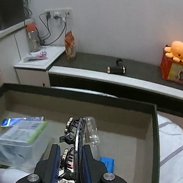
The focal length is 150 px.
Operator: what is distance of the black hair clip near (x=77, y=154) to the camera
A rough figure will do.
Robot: about 100 mm
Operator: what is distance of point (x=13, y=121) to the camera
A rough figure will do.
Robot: about 226 mm
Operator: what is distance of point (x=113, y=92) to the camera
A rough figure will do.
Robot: about 951 mm
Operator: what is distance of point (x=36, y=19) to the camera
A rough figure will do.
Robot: about 1155 mm
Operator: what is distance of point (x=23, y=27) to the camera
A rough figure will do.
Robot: about 1060 mm
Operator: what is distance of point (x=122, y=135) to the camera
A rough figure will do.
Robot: about 232 mm
